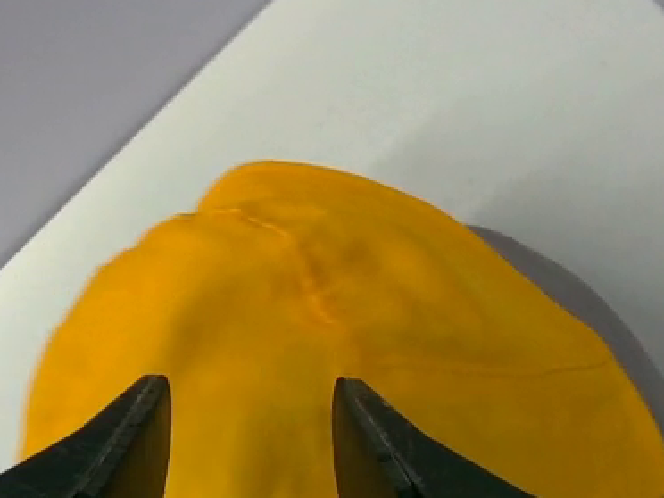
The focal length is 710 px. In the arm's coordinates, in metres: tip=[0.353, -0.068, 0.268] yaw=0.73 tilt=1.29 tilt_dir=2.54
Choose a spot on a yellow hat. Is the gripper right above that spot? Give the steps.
Yellow hat: pixel (309, 275)
Where the gripper would land: (320, 402)
Gap right in the picture ≈ -0.003 m
Gap up in the picture ≈ 0.035 m
Picture right, in the arm's axes = (cos(yaw), sin(yaw)) = (cos(0.73), sin(0.73)) = (0.745, 0.667)
Picture up, in the arm's axes = (-sin(yaw), cos(yaw)) = (-0.667, 0.745)
Move = gap right × picture right + gap up × picture up = -0.003 × (0.745, 0.667) + 0.035 × (-0.667, 0.745) = (-0.026, 0.024) m
Target = tip + move = (0.353, -0.068) + (-0.026, 0.024) = (0.327, -0.044) m
Distance to move = √((-0.026)² + 0.024²) = 0.035 m
Lined up (within 0.02 m)? 0.035 ≥ 0.02, so no
